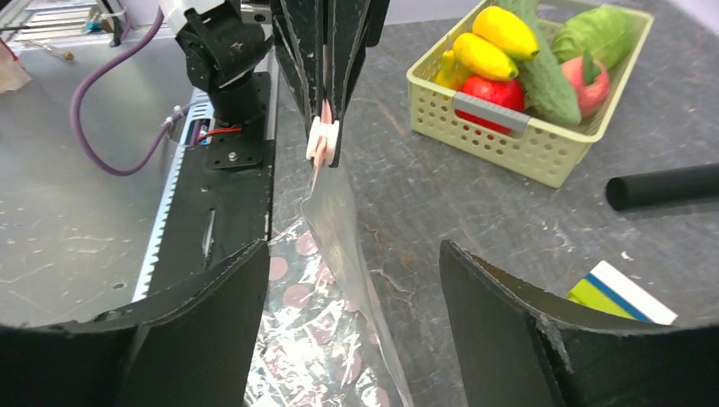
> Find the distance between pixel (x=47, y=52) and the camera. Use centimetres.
Approx. 64.1 centimetres.
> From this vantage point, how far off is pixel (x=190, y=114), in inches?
Approx. 20.5 inches.
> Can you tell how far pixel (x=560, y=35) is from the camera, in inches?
Approx. 18.5 inches.
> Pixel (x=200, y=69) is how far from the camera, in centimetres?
Approx. 39.8 centimetres.
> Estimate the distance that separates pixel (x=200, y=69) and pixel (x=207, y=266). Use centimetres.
Approx. 21.4 centimetres.
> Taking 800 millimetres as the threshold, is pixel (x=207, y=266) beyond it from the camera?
No.
